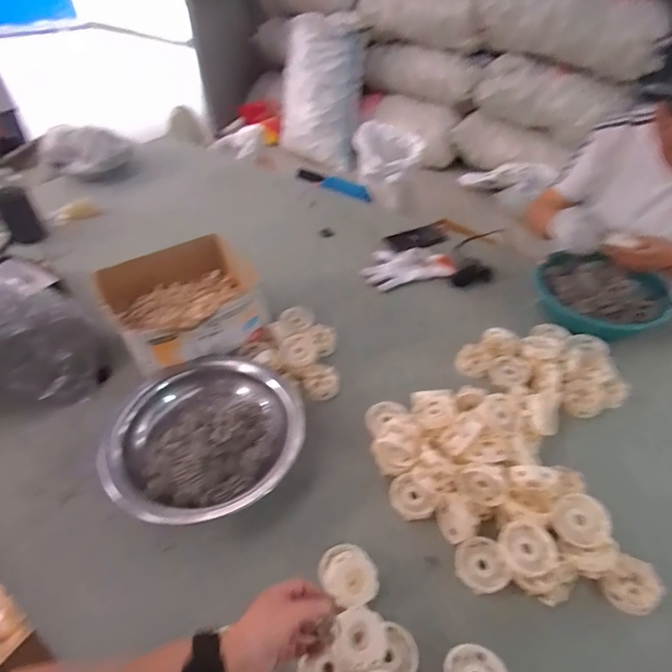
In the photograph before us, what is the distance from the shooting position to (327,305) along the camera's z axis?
3.641 feet

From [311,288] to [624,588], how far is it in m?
0.83

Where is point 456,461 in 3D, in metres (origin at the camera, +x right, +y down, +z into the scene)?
(0.180, 0.187, 0.682)

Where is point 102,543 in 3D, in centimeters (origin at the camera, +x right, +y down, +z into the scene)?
(-33.9, 30.1, 66.3)

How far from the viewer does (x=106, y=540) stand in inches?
26.21

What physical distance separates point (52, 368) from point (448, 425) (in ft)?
2.33

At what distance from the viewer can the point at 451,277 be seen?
1118 mm

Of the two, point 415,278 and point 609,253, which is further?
point 415,278

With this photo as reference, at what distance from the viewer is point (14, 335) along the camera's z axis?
0.79 meters

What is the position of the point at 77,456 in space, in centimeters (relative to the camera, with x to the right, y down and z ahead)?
(-45.9, 21.4, 81.3)

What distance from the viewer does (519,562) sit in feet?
1.98

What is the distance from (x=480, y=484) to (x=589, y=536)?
0.15m

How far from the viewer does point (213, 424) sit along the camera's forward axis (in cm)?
75.9

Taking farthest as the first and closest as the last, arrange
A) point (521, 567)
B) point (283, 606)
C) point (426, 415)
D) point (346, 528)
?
1. point (426, 415)
2. point (346, 528)
3. point (521, 567)
4. point (283, 606)

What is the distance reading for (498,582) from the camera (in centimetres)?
61.3

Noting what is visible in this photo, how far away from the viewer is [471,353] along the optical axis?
910mm

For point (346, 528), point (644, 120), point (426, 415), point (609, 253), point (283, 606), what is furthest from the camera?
point (644, 120)

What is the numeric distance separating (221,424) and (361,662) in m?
0.39

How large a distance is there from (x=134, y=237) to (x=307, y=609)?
1182mm

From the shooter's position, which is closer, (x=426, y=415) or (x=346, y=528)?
(x=346, y=528)

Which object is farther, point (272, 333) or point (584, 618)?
point (272, 333)

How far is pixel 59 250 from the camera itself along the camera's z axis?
4.085 ft

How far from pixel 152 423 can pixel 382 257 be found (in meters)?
0.69
